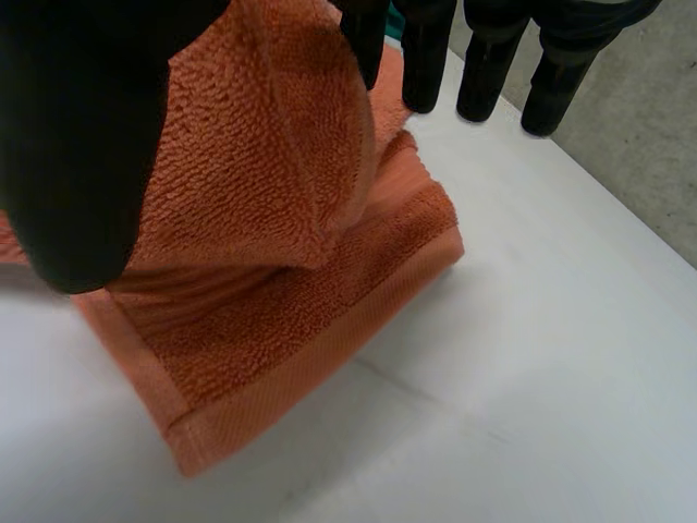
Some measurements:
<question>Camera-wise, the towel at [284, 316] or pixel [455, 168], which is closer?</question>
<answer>the towel at [284, 316]</answer>
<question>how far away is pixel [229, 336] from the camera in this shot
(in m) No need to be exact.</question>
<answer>around 0.15 m</answer>
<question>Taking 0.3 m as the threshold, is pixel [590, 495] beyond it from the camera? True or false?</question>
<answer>false</answer>
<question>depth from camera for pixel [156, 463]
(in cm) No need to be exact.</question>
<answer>around 12 cm</answer>
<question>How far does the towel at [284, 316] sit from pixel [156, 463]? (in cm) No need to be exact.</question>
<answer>around 6 cm</answer>
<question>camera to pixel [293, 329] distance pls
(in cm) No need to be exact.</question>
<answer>around 16 cm</answer>
